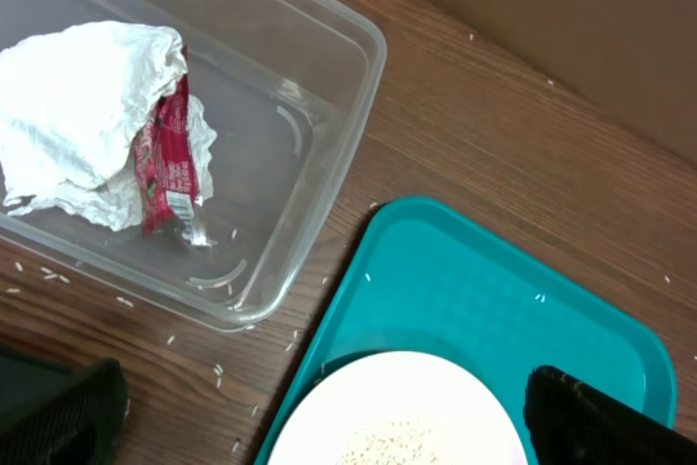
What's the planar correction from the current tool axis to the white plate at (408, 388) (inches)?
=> Adjust 2.2in right and 5.9in down.
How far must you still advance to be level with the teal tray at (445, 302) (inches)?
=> Roughly 7.8in ahead of the tips.
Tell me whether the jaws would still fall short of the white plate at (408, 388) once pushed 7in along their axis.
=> No
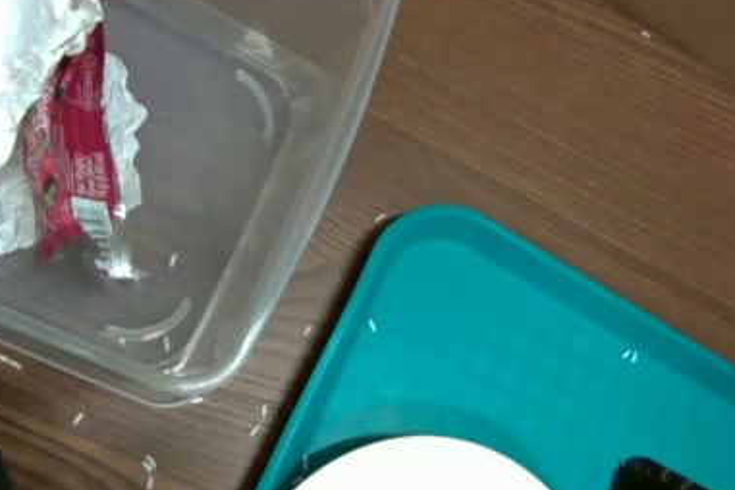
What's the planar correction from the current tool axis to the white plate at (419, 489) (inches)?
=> Adjust 2.0in right and 5.9in down.
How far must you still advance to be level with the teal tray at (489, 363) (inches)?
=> Roughly 7.8in ahead of the tips.
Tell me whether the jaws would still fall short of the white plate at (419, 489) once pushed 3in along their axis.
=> Yes
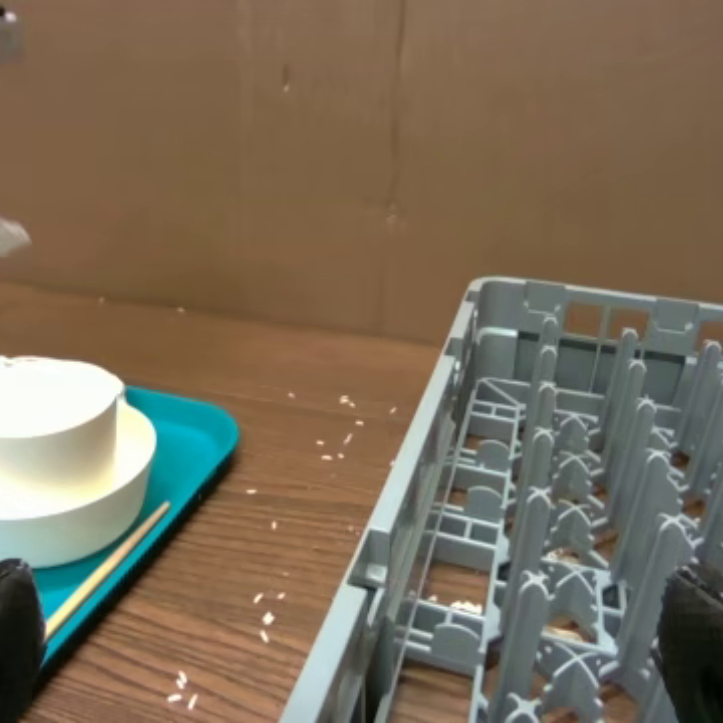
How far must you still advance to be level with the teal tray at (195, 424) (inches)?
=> Roughly 13.4in ahead of the tips.
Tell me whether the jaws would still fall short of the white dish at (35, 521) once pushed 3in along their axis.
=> Yes
